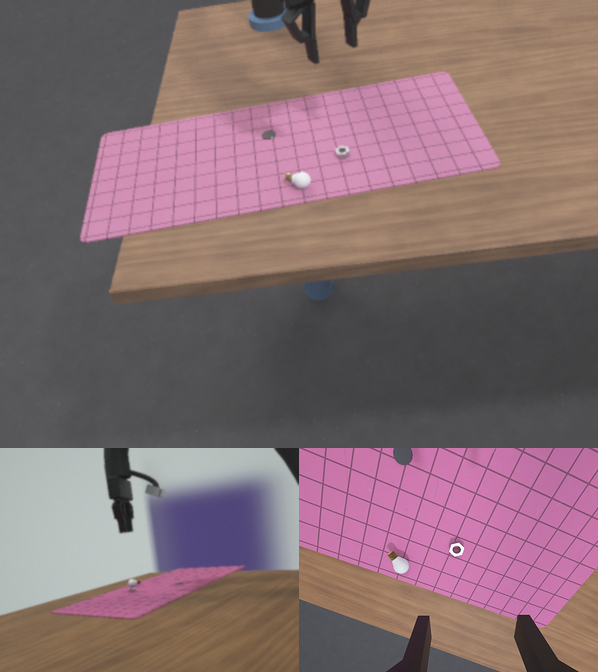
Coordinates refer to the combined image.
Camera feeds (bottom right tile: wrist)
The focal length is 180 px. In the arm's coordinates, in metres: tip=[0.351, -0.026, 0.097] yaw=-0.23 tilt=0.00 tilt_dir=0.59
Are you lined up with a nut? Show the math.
Nut: pixel (456, 552)
Where the gripper would land: (461, 540)
Gap right in the image: about -0.008 m
Gap up in the image: about -0.016 m
Image right, in the arm's axes = (cos(yaw), sin(yaw)) = (cos(-0.23), sin(-0.23)) = (0.974, -0.228)
Image up, in the arm's axes = (-sin(yaw), cos(yaw)) = (0.228, 0.974)
Move = gap right * image right + gap up * image up = -0.008 * (0.974, -0.228) + (-0.016) * (0.228, 0.974) = (-0.011, -0.014) m
Goal = tip + move = (0.351, -0.026) + (-0.011, -0.014) = (0.340, -0.040) m
Distance to move = sqrt((-0.011)^2 + (-0.014)^2) = 0.018 m
Lined up (within 0.02 m)? 0.018 < 0.02, so yes
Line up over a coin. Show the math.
Coin: pixel (403, 455)
Where the gripper would land: (461, 540)
Gap right in the image: about -0.070 m
Gap up in the image: about 0.111 m
Image right, in the arm's axes = (cos(yaw), sin(yaw)) = (cos(-0.23), sin(-0.23)) = (0.974, -0.228)
Image up, in the arm's axes = (-sin(yaw), cos(yaw)) = (0.228, 0.974)
Move = gap right * image right + gap up * image up = -0.070 * (0.974, -0.228) + 0.111 * (0.228, 0.974) = (-0.043, 0.124) m
Goal = tip + move = (0.351, -0.026) + (-0.043, 0.124) = (0.308, 0.098) m
Distance to move = sqrt((-0.043)^2 + 0.124^2) = 0.131 m
Lined up to begin with (within 0.02 m)? 0.131 >= 0.02, so no
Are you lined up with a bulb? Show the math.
Bulb: pixel (398, 562)
Where the gripper would land: (461, 540)
Gap right in the image: about -0.092 m
Gap up in the image: about -0.024 m
Image right, in the arm's axes = (cos(yaw), sin(yaw)) = (cos(-0.23), sin(-0.23)) = (0.974, -0.228)
Image up, in the arm's axes = (-sin(yaw), cos(yaw)) = (0.228, 0.974)
Move = gap right * image right + gap up * image up = -0.092 * (0.974, -0.228) + (-0.024) * (0.228, 0.974) = (-0.095, -0.002) m
Goal = tip + move = (0.351, -0.026) + (-0.095, -0.002) = (0.256, -0.028) m
Distance to move = sqrt((-0.095)^2 + (-0.002)^2) = 0.095 m
Lined up (within 0.02 m)? 0.095 >= 0.02, so no
